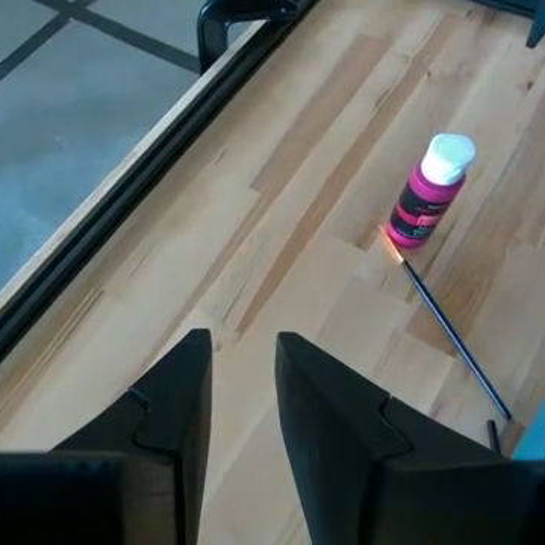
For a two-finger grasp, how wide is the small magenta bottle?
Answer:
3.2 cm
